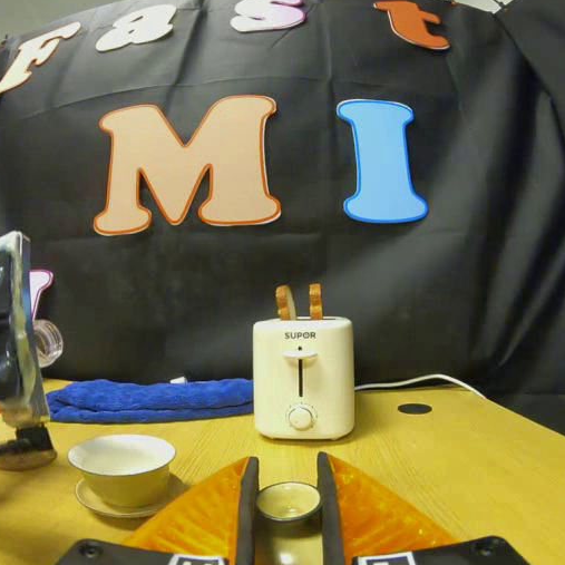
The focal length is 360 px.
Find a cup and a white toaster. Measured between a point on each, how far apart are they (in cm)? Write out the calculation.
Cup: at (119, 460), depth ≈ 24.6 cm
White toaster: at (303, 349), depth ≈ 41.9 cm
Gap in the image plane ≈ 17.8 cm
Depth gap = 41.9 - 24.6 = 17.3 cm
Straight-line distance = sqrt(gap in the image plane^2 + depth gap^2) = sqrt(17.8^2 + 17.3^2) = 24.8 cm
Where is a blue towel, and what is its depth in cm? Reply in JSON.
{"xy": [90, 401], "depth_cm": 47.2}
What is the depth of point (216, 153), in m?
0.666
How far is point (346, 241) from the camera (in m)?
0.676
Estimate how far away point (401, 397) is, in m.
0.618
